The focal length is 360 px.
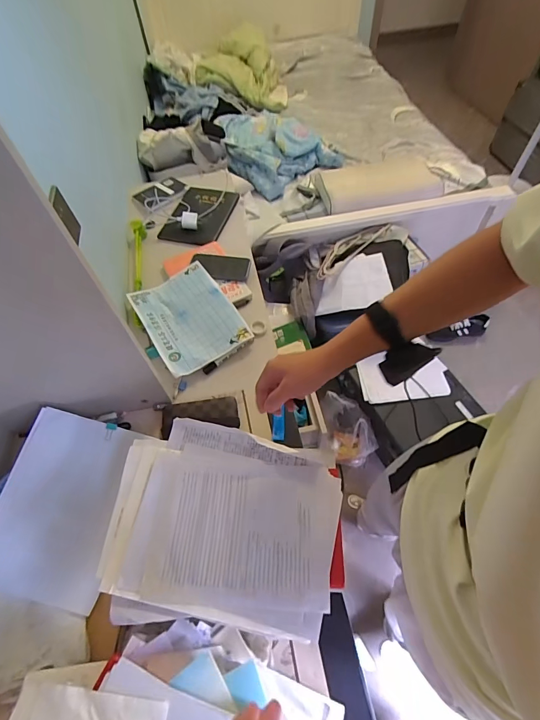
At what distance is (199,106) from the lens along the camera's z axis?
5.602 ft

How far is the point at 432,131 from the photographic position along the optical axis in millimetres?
1913

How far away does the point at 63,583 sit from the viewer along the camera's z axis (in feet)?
1.91

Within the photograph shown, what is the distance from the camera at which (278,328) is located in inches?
55.78

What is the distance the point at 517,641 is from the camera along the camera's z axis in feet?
0.91

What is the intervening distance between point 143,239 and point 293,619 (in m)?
1.00

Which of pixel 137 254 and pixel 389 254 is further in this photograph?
pixel 389 254

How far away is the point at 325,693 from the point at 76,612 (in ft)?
1.31

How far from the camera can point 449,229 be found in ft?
6.01

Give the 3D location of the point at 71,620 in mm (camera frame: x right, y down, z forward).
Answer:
(-320, 419, 573)

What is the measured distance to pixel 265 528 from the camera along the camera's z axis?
1.798ft

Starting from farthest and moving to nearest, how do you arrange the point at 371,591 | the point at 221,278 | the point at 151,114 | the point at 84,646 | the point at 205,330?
the point at 151,114
the point at 371,591
the point at 221,278
the point at 205,330
the point at 84,646

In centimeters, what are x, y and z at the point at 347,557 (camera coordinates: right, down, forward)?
(27.6, 70.6, 127.4)

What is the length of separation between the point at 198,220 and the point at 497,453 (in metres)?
0.95

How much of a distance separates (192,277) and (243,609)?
0.72m

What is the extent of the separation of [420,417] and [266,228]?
36.87 inches

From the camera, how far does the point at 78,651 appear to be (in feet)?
1.77

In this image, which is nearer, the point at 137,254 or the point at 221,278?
the point at 221,278

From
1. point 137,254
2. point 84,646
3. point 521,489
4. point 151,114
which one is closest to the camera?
point 521,489

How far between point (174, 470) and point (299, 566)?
0.809ft

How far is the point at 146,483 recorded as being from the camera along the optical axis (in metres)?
0.59

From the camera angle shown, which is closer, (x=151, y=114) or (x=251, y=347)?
(x=251, y=347)

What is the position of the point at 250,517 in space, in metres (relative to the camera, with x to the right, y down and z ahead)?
(-0.031, 0.247, 0.558)
